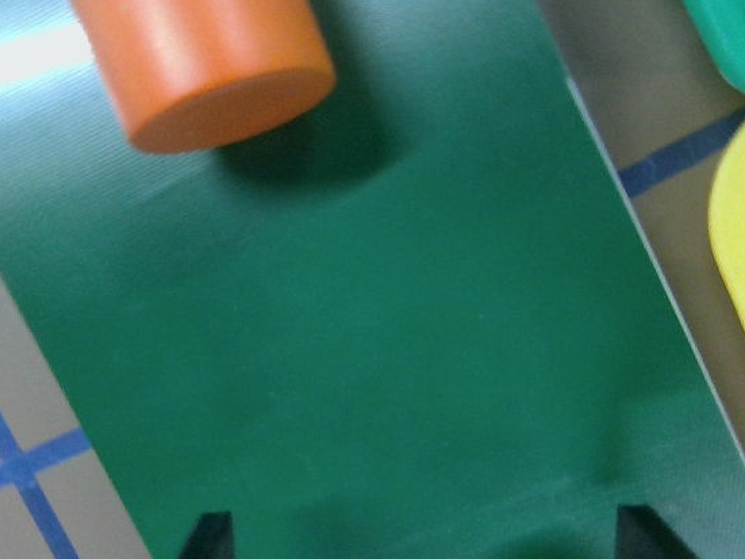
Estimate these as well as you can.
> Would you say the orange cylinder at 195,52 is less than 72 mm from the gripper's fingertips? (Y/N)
N
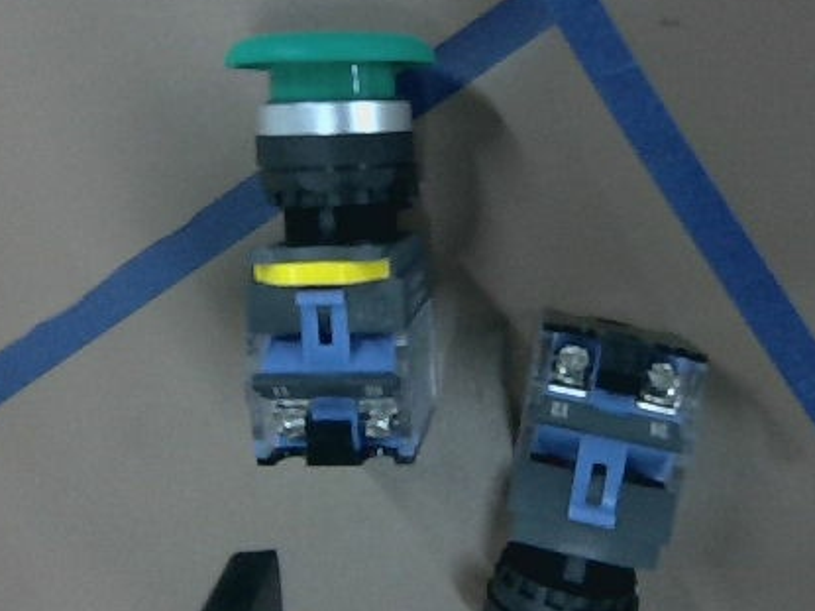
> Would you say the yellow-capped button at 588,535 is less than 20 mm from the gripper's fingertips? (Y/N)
Y
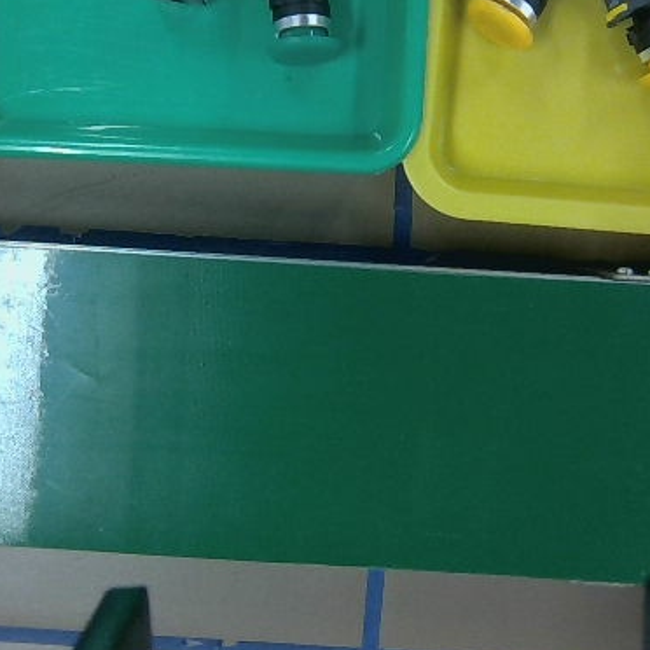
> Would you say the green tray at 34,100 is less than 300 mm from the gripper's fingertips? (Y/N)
N
